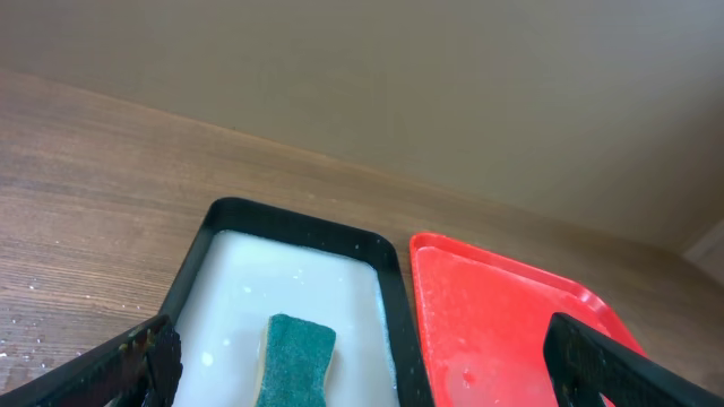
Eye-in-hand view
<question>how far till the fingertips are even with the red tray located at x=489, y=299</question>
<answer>Looks like 0.267 m.</answer>
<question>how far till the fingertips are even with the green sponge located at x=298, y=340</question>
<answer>Looks like 0.119 m.</answer>
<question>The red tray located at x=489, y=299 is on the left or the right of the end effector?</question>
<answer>The red tray located at x=489, y=299? right.</answer>
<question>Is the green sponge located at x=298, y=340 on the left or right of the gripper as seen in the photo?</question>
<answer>The green sponge located at x=298, y=340? left.</answer>
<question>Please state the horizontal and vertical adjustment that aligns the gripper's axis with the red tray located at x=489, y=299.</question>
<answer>The gripper should go 0.147 m right and 0.216 m down.</answer>
